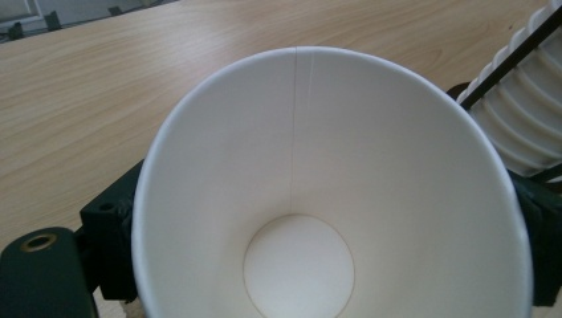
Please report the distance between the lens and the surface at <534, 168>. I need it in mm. approximately 181 mm
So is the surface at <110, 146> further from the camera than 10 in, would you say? no
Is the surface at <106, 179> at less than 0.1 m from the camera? no
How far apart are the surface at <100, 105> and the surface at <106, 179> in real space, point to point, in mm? approximately 64 mm
